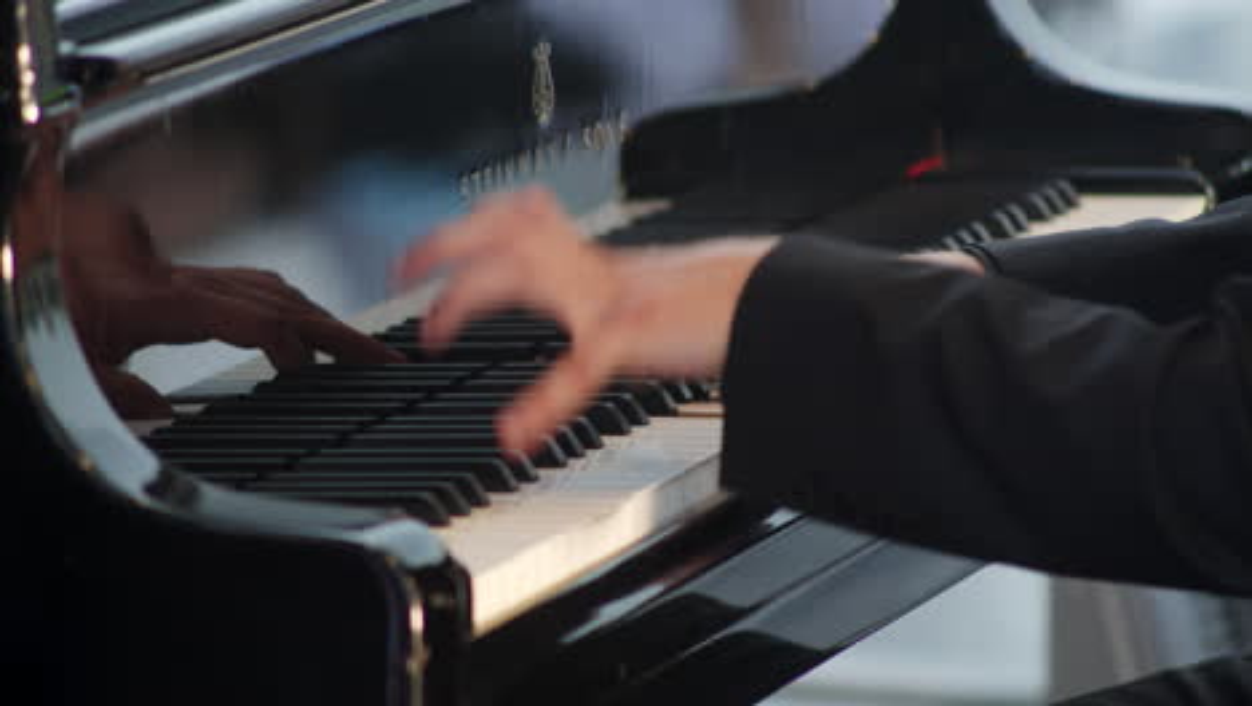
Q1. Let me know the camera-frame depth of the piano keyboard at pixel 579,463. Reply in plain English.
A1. I'd say 233 cm.

